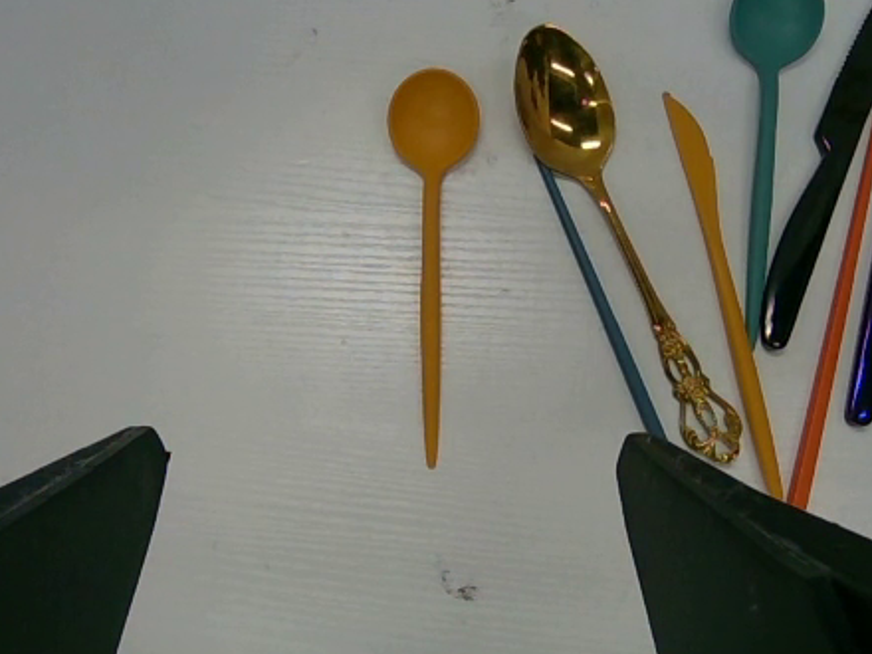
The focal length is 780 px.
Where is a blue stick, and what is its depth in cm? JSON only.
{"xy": [601, 308], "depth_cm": 33.8}
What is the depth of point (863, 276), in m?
0.34
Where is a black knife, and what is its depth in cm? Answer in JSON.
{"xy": [853, 129], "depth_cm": 34.4}
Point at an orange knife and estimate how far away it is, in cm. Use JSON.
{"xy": [718, 268], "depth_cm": 33.8}
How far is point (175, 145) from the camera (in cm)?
36.5
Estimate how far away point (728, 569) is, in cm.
9.8
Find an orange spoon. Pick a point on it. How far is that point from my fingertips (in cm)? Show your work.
Where the fingertips would meet: at (390, 447), depth: about 14.9 cm
Orange spoon: at (431, 248), depth: about 34.6 cm
Ahead = object depth - fingertip depth = 34.6 - 14.9 = 19.7 cm
Right of the fingertips: about 1.1 cm
Down from the fingertips: about -6.6 cm
Distance = sqrt(ahead^2 + right^2 + down^2) = sqrt(19.7^2 + 1.1^2 + (-6.6)^2) = 20.8 cm
